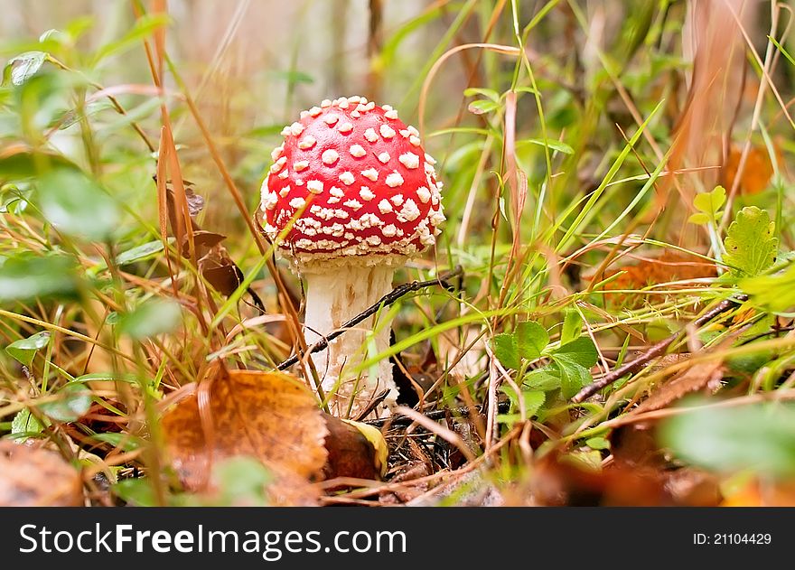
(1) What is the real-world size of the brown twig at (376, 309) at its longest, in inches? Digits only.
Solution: 2.7
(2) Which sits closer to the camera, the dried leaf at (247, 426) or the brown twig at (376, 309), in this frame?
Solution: dried leaf
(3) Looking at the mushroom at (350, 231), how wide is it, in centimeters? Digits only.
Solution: 5.6
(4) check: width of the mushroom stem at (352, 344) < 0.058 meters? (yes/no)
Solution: yes
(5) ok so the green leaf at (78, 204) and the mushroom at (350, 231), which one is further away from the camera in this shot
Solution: mushroom
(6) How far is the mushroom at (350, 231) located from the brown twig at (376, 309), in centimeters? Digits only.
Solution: 2.8
